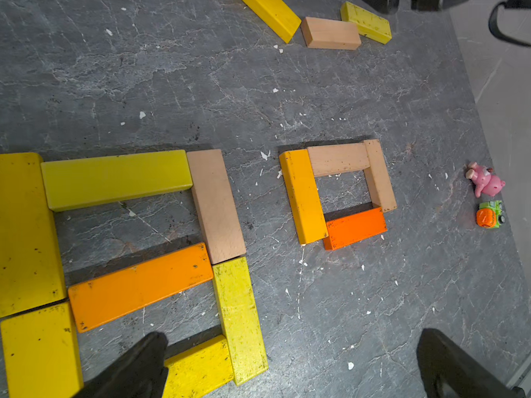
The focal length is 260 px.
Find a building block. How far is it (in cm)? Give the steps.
Location: (139, 287)
Opposite edges: (134, 265), (147, 305)
Size in pixels = sqrt((147 - 134)^2 + (305 - 265)^2) = 42 px
Physical size: about 2.8 cm
Depth = focal length * physical size / size in pixels = 260 * 2.8 / 42 = 17.3 cm
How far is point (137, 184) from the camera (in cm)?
19.2
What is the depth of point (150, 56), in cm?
22.7
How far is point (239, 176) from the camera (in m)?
0.25
